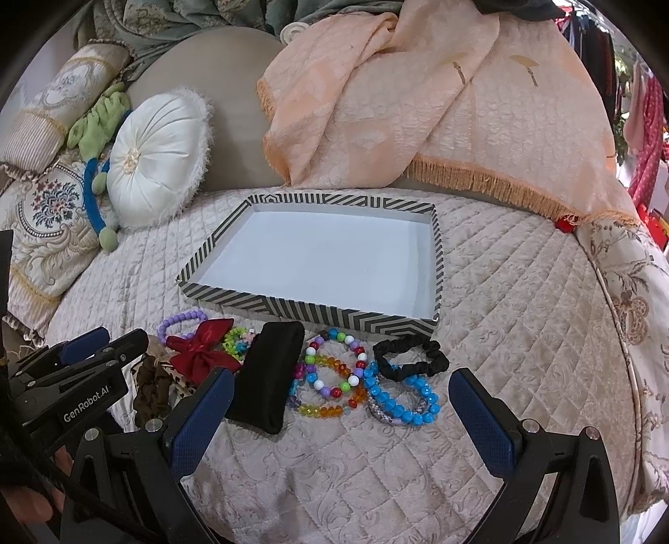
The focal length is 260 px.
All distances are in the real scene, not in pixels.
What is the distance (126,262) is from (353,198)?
1.613 ft

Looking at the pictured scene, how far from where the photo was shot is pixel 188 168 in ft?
1.48

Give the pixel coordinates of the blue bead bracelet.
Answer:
[404, 398]

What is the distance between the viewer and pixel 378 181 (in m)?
0.47

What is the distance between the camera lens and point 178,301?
0.32m

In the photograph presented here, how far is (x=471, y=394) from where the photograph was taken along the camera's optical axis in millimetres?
85

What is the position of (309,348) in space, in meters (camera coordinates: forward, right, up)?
(0.242, -0.025, -0.048)

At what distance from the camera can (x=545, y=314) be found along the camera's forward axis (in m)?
0.25

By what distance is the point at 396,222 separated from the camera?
15.46 inches

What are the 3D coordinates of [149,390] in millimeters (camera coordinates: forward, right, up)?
(210, -201, -100)

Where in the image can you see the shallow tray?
(312, 319)

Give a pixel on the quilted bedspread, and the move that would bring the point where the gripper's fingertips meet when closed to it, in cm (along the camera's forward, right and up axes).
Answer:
(523,335), offset (11.0, 21.5, -0.7)

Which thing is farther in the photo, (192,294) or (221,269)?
(221,269)

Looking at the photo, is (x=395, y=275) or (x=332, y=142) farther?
(x=332, y=142)

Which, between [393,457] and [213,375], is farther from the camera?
[393,457]

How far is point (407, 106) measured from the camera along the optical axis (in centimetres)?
35.3

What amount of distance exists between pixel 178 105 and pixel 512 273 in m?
0.75

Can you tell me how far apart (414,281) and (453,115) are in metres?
0.32

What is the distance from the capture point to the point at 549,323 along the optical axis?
24.3cm

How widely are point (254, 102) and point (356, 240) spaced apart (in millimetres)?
432
